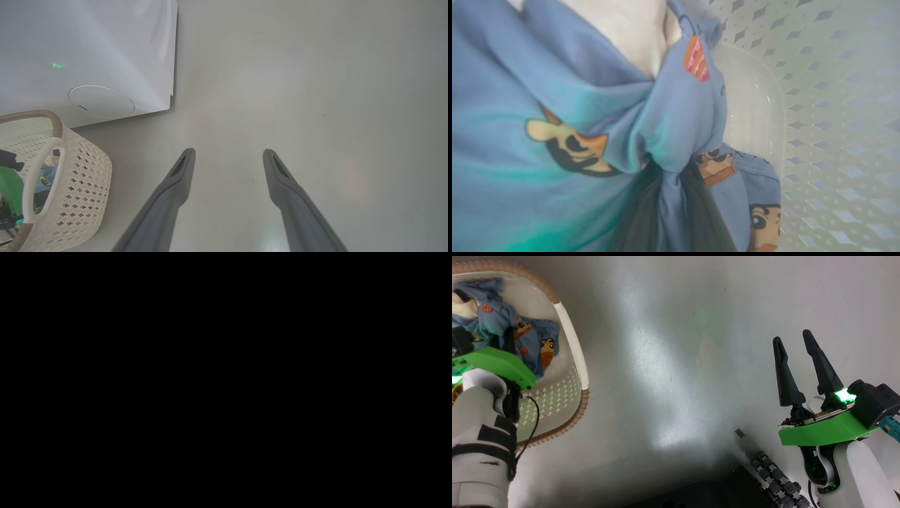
Operator: Camera-to-pixel 790,122 range?
a: 0.184 metres
b: 0.107 metres
Robot: b
Operator: How far away does pixel 793,123 sit from the point where this was shot?
a: 0.156 metres
b: 0.107 metres
c: 0.229 metres
d: 0.073 metres
Robot: b
Operator: Straight-line distance, pixel 737,145 to pixel 793,126?
a: 0.159 metres
b: 0.036 metres
c: 0.076 metres
Robot: b
Operator: Camera distance of pixel 770,117?
a: 0.027 metres
b: 0.055 metres
c: 0.112 metres
Robot: c
Operator: What is the Euclidean distance between pixel 753,133 and pixel 770,117?
a: 0.015 metres
b: 0.069 metres
c: 0.032 metres
Robot: a
